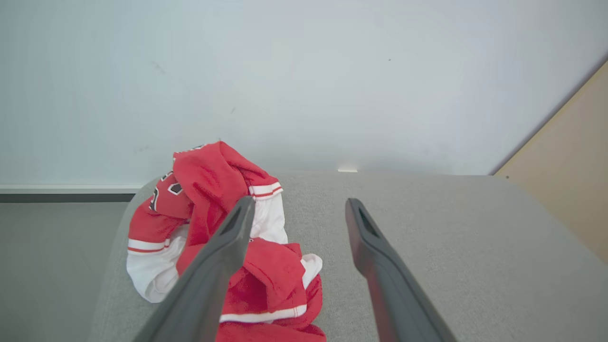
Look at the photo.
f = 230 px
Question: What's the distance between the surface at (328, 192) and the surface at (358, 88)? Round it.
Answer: approx 0.29 meters

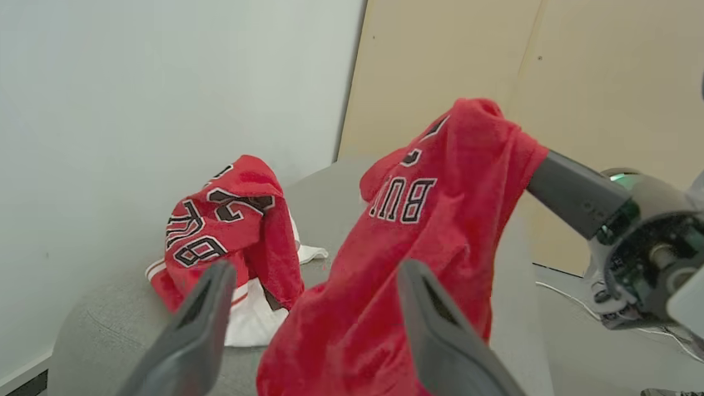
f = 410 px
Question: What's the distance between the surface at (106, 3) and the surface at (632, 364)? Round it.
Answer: approx 1.43 meters

